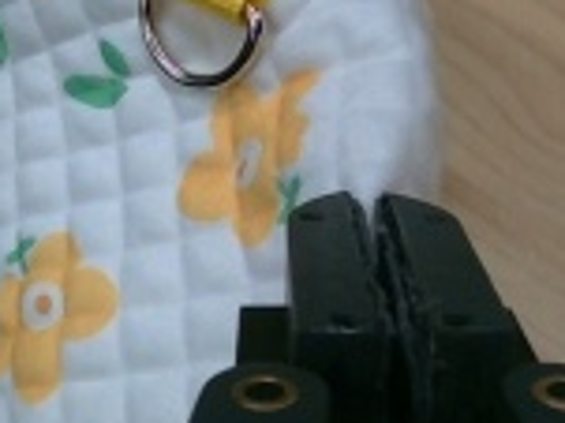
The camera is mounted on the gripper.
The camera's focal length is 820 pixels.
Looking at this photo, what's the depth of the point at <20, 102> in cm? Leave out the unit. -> 16.6
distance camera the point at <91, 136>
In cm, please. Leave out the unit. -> 15.6
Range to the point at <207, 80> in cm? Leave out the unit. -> 13.6
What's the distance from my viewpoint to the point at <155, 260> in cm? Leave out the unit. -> 13.6
